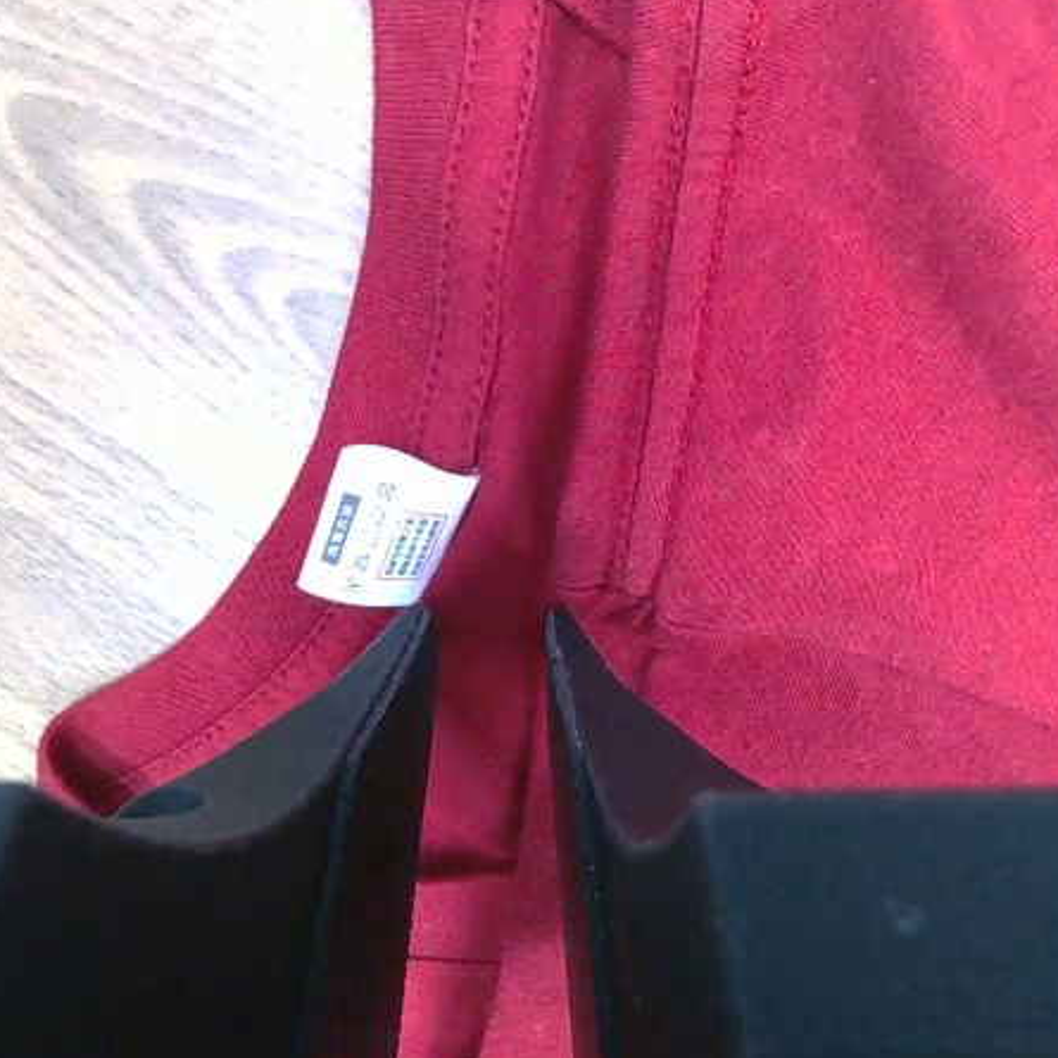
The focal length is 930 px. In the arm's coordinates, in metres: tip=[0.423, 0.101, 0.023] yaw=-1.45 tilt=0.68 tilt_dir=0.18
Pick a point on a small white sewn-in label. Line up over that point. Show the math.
Small white sewn-in label: at (388, 538)
Spot straight below the gripper: (485, 626)
Error right in the image ≈ -0.014 m
Error up in the image ≈ 0.015 m
Image right, in the arm's axes = (cos(yaw), sin(yaw)) = (cos(-1.45), sin(-1.45)) = (0.121, -0.993)
Image up, in the arm's axes = (-sin(yaw), cos(yaw)) = (0.993, 0.121)
Move = error right * image right + error up * image up = -0.014 * (0.121, -0.993) + 0.015 * (0.993, 0.121) = (0.013, 0.016) m
Target = tip + move = (0.423, 0.101) + (0.013, 0.016) = (0.436, 0.117) m
Length of the move = sqrt(0.013^2 + 0.016^2) = 0.021 m
Lined up before moving (within 0.02 m)? 0.021 >= 0.02, so no
